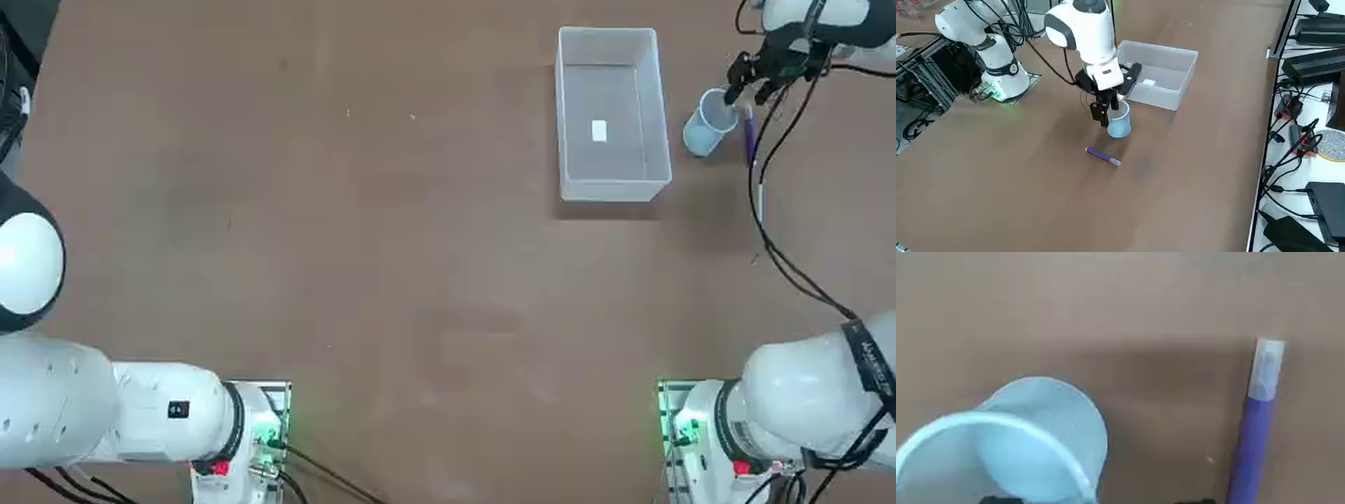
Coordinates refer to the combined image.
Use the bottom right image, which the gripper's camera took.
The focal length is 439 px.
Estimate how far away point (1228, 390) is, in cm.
26.2
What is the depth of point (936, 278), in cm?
25.5
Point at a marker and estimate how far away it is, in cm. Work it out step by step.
Location: (1252, 441)
Endpoints: (1237, 441), (1265, 447)
Size in the image = sqrt((1265 - 1237)^2 + (447 - 441)^2) = 29 px
Actual size ≈ 1.7 cm
Depth = focal length * actual size / size in the image = 439 * 1.7 / 29 = 25.7 cm
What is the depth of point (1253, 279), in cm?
25.0
